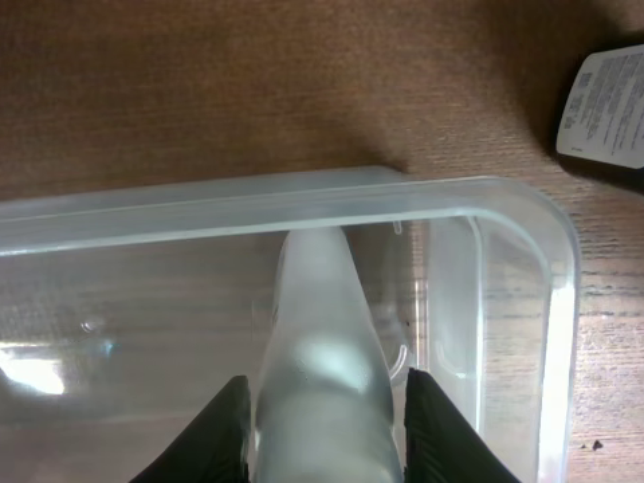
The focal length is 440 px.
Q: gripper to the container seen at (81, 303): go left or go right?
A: left
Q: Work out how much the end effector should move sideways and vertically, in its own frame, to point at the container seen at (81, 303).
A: 0.106 m to the left, 0.038 m down
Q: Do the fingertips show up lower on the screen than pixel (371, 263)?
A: yes
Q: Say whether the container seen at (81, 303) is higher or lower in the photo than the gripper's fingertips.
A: higher
